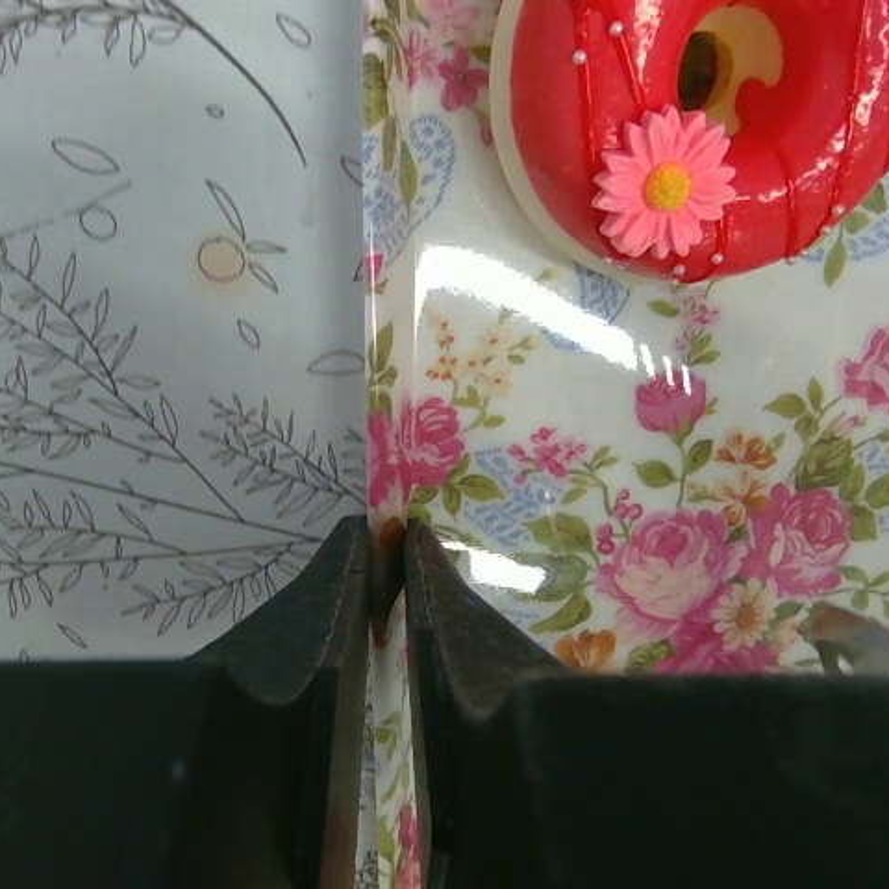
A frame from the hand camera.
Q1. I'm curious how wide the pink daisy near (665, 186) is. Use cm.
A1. 2.2 centimetres.

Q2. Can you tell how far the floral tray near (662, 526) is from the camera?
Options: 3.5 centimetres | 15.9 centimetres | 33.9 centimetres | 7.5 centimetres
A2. 15.9 centimetres

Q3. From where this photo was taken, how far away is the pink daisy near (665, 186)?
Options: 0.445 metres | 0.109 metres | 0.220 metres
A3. 0.109 metres

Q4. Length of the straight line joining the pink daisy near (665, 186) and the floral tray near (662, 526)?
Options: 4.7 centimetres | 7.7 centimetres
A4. 7.7 centimetres

